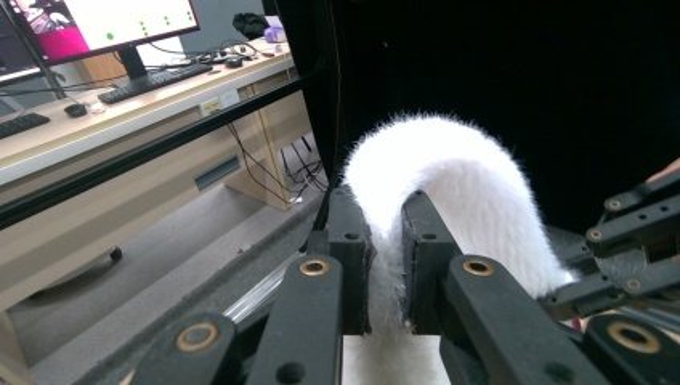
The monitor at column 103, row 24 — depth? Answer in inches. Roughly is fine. 52 in
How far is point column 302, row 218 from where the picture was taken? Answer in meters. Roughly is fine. 1.73 m
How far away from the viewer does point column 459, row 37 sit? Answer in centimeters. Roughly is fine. 118 cm
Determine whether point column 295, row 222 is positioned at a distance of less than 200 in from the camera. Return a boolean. true
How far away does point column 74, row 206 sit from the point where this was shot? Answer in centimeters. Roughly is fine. 111 cm
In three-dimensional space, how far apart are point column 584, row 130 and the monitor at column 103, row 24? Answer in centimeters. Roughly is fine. 174 cm
